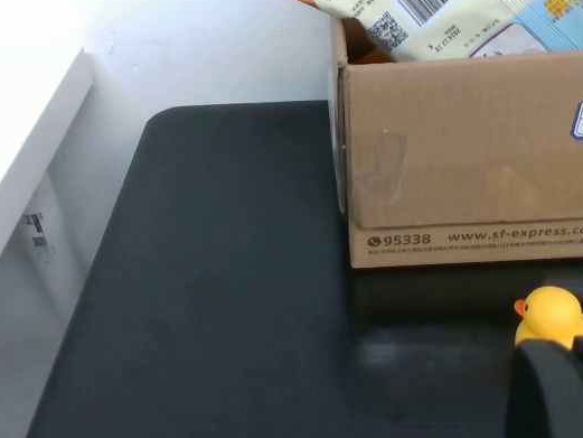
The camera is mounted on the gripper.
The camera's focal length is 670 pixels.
- the yellow duck depth estimate: 0.35 m
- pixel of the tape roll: Not in view
- the surface at <497, 291>-the surface at <507, 72> closer to camera: The surface at <507, 72>
